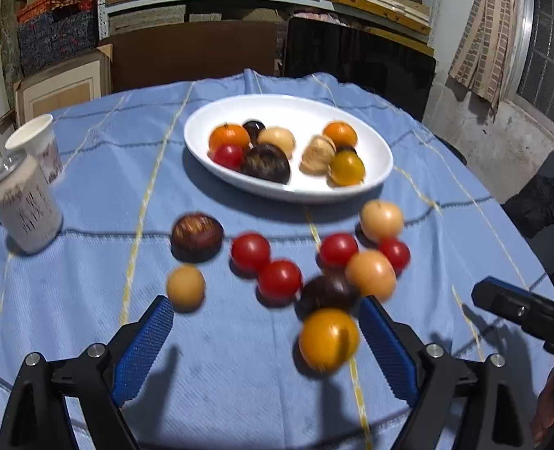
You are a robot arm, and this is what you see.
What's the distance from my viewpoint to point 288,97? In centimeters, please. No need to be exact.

Looks like 38 cm.

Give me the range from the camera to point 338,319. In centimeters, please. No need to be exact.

Approximately 14 cm.

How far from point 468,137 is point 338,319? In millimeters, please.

It comes to 1665 mm.

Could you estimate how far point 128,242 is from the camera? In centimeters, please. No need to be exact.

Point 128,242 sits about 19 cm away.

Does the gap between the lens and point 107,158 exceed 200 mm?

yes

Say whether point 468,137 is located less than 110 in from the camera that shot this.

yes

